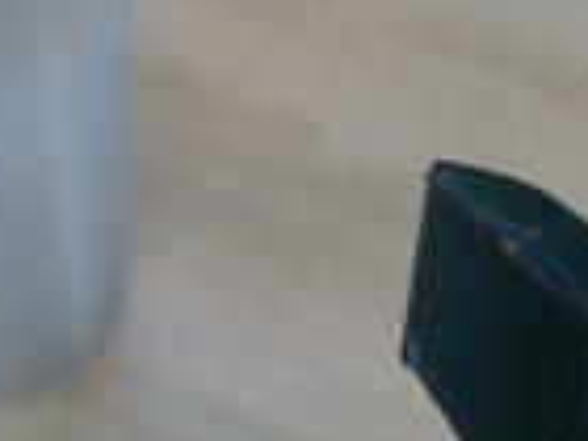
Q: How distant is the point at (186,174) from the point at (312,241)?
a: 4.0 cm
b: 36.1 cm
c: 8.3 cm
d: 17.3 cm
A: a
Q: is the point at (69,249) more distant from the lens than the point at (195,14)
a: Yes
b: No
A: b
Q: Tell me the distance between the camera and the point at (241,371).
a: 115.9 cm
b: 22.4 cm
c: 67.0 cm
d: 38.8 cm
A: b
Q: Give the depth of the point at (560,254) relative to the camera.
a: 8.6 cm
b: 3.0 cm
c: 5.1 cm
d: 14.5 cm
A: a
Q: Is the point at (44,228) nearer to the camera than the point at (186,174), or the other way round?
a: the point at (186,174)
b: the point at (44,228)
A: b
